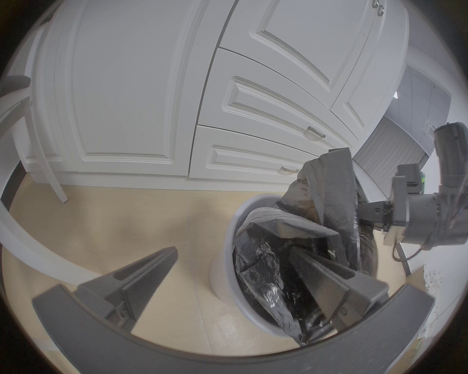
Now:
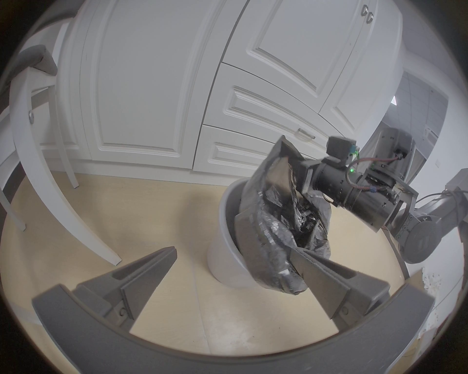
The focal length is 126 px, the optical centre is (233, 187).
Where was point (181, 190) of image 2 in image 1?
[177, 198]
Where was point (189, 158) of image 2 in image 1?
[184, 164]
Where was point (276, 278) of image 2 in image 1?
moved
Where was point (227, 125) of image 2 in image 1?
[227, 124]
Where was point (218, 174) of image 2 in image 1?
[218, 180]
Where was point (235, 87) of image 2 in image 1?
[236, 77]
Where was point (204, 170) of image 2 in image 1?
[201, 176]
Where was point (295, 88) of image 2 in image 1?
[306, 80]
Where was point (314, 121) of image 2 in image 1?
[325, 118]
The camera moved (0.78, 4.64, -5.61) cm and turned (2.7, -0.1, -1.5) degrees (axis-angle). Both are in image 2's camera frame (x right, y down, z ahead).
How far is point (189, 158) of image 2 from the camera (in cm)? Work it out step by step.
Same point in image 1: (184, 164)
Lens distortion: small
Corrected for the turn = (184, 164) rotated by (-2.7, 0.1, 1.5) degrees = (185, 169)
Shift in y = 169 − 158 = 11 px
Pixels from centre = 169 − 187 = -18 px
Depth = (focal length × move down − pixels from centre × move ahead) ÷ shift = (126 × 4.64 − (-18) × (-5.61)) ÷ 11 = (584.64 − 100.98) ÷ 11 = 483.66 ÷ 11 = 44.0 cm
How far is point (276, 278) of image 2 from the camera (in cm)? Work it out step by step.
Same point in image 1: it moved, so can't triangulate
Depth by eye ≈ 11.4 cm
